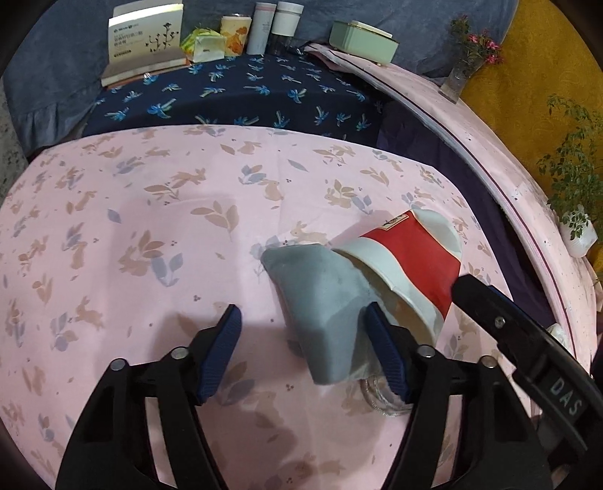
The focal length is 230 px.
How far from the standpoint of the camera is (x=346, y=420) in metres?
0.105

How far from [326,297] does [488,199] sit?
21.00 inches

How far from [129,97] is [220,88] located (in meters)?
0.183

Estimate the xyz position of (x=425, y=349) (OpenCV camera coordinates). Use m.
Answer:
(0.047, 0.040, 0.074)

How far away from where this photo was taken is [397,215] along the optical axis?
206 millimetres

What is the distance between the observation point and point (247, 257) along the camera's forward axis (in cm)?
14.7

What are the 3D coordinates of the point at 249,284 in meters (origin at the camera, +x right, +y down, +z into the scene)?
(-0.032, 0.024, 0.138)

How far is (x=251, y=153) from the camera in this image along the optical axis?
199 millimetres

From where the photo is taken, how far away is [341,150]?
23.9 centimetres

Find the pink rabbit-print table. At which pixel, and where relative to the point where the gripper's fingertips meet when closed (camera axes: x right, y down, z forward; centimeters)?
(150, 241), offset (-10.1, -3.7, 0.1)

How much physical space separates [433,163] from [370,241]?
54.4 cm

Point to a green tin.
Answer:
(361, 36)

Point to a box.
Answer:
[145,36]

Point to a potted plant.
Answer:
(576, 225)

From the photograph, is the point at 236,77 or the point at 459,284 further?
the point at 236,77

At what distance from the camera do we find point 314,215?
0.179 m

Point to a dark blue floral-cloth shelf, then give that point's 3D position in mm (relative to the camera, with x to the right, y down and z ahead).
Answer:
(245, 90), at (-105, -287, 352)

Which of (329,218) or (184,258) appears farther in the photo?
(329,218)

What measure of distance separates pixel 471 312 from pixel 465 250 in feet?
0.478

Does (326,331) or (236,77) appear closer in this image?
(326,331)

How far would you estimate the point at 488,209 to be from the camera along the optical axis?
41.9 cm

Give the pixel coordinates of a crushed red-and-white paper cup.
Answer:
(410, 259)

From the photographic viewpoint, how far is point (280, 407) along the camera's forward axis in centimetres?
10.4
